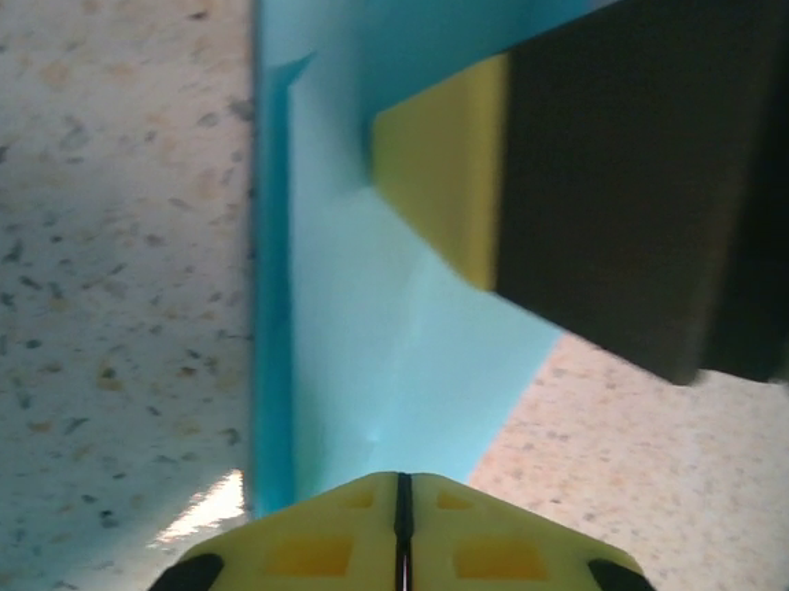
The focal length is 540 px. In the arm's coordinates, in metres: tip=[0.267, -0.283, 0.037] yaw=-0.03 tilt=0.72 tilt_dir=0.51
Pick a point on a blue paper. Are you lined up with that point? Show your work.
Blue paper: pixel (395, 365)
Where the gripper would land, going straight down: (329, 447)
Error right in the picture ≈ 0.017 m
Error up in the picture ≈ 0.016 m
Picture right, in the arm's axes = (cos(yaw), sin(yaw)) = (cos(-0.03), sin(-0.03)) = (1.000, -0.030)
Picture up, in the arm's axes = (-sin(yaw), cos(yaw)) = (0.030, 1.000)
Move = error right × picture right + error up × picture up = 0.017 × (1.000, -0.030) + 0.016 × (0.030, 1.000) = (0.017, 0.015) m
Goal = tip + move = (0.267, -0.283) + (0.017, 0.015) = (0.284, -0.268) m
Length of the move = √(0.017² + 0.015²) = 0.023 m
Lined up (within 0.02 m)? 0.023 ≥ 0.02, so no
